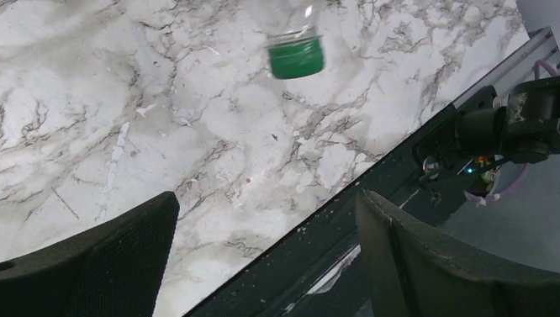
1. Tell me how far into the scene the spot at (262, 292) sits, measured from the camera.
0.367 meters.
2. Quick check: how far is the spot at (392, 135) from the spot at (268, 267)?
0.224 meters.
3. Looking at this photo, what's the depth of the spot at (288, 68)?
0.196 meters.
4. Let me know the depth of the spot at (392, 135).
0.456 meters.
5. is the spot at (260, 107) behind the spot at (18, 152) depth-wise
Yes.
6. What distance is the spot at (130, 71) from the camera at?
0.318 meters.
